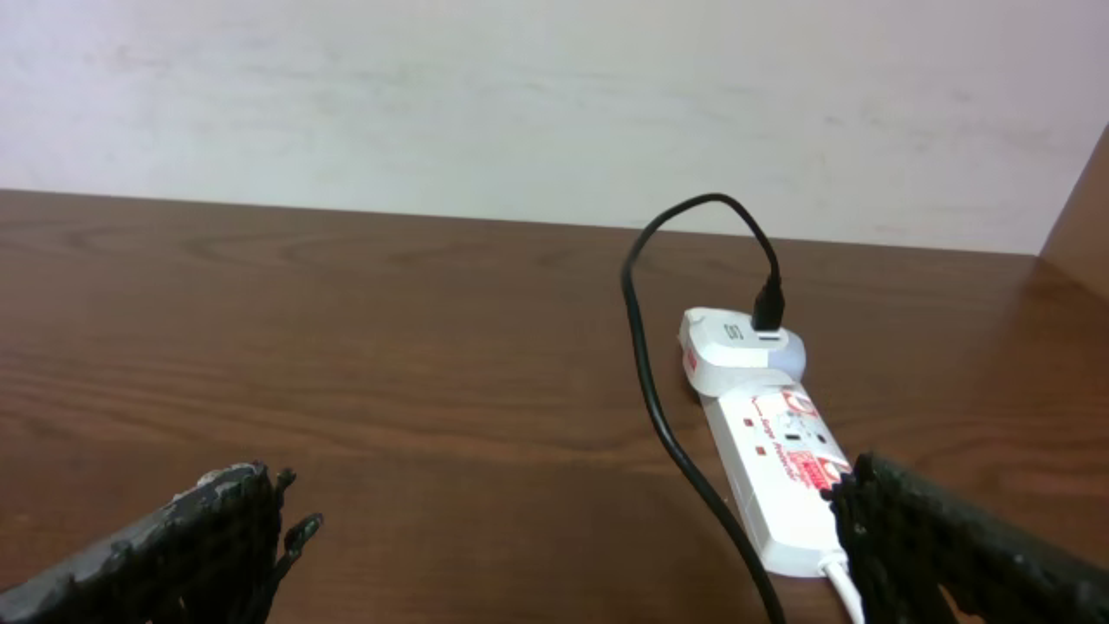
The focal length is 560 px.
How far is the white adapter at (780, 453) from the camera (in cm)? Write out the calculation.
True span: about 15.9 cm
Edges: (726, 311), (827, 575)
Span in pixels = sqrt((827 - 726)^2 + (575 - 311)^2) = 283 px
Distance from the camera = focal length * true span / span in pixels = 560 * 15.9 / 283 = 31.5 cm
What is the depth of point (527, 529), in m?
0.287
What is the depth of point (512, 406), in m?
0.366
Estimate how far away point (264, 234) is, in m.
0.560
